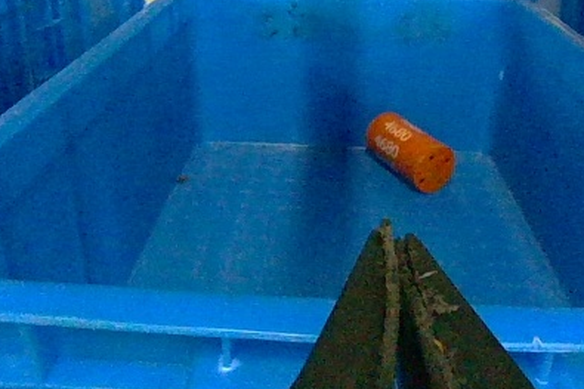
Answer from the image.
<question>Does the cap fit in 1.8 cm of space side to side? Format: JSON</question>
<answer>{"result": false}</answer>
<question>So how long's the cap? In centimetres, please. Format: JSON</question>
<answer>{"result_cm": 8.9}</answer>
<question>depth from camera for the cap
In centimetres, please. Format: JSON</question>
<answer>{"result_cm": 50.7}</answer>
